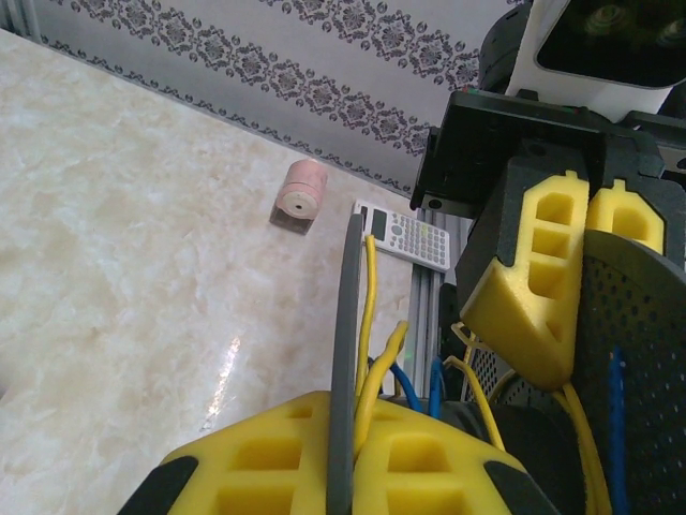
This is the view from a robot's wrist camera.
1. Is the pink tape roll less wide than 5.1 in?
Yes
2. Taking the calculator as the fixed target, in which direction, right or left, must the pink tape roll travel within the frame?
Right
